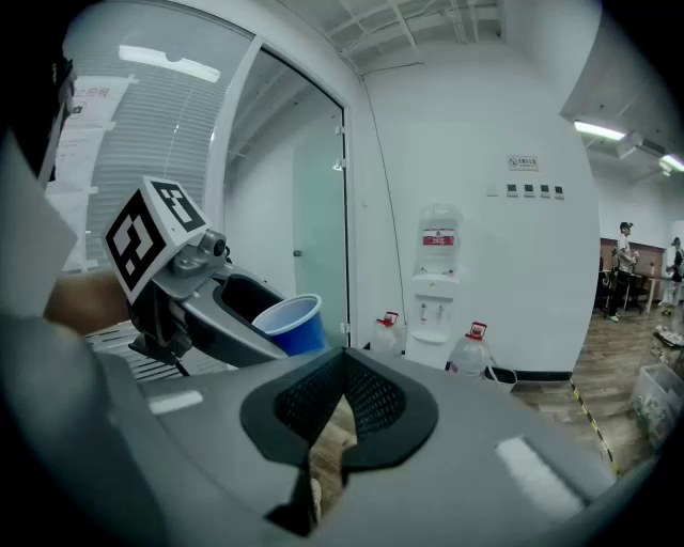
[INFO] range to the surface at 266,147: 2.19 meters.
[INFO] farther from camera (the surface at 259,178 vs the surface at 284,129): The surface at 259,178.
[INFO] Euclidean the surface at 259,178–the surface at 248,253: 1.34 meters.
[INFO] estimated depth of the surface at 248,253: 2.70 meters.
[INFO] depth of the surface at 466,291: 1.03 meters.
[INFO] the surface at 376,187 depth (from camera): 1.32 meters.
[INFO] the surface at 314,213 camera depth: 1.50 meters.
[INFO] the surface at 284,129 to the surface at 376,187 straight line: 1.83 meters.
